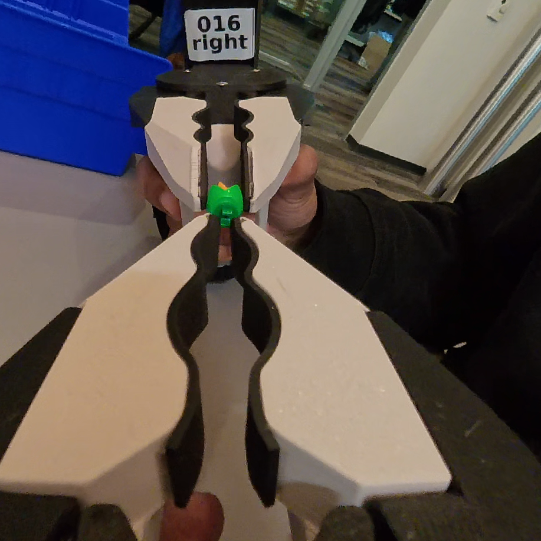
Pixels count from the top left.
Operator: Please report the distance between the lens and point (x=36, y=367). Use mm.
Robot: That's 79 mm.
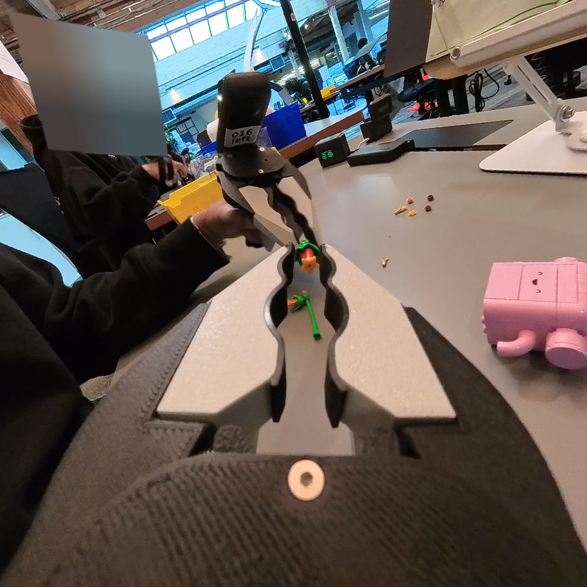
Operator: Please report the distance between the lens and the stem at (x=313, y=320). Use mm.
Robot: That's 273 mm.
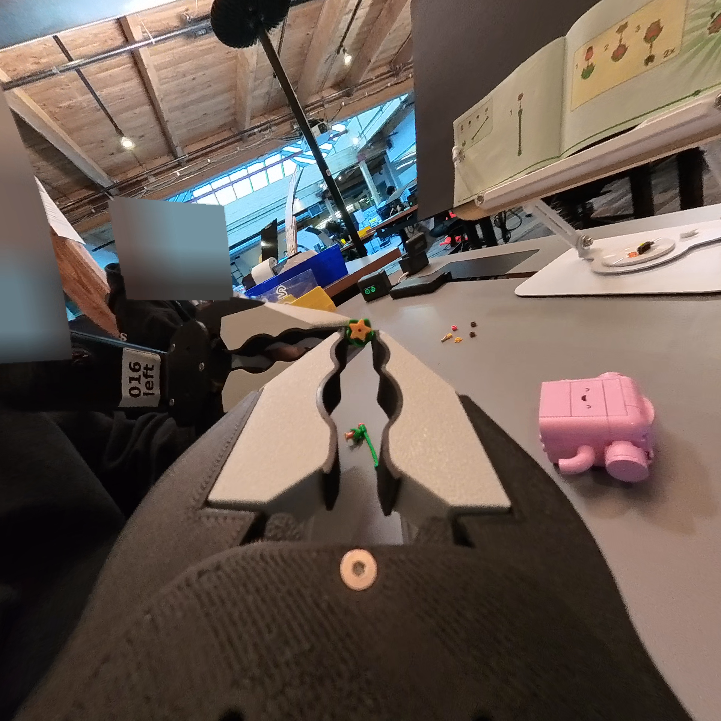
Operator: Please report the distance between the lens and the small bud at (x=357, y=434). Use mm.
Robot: That's 303 mm.
